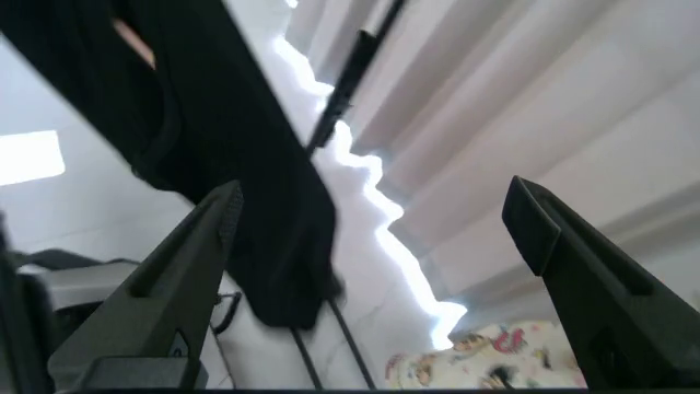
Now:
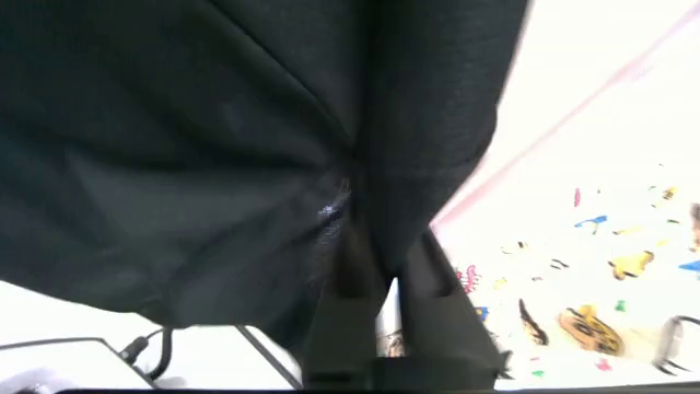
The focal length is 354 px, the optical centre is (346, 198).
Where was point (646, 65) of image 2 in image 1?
out of view
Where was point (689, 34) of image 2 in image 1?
out of view
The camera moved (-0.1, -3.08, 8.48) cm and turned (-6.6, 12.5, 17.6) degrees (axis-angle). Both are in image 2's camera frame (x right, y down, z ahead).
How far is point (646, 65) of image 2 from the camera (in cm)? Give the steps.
In image 1: out of view, so can't triangulate
Estimated depth ~ 57.5 cm
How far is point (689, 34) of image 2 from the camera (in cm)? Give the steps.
In image 1: out of view, so can't triangulate
Estimated depth ~ 54.7 cm
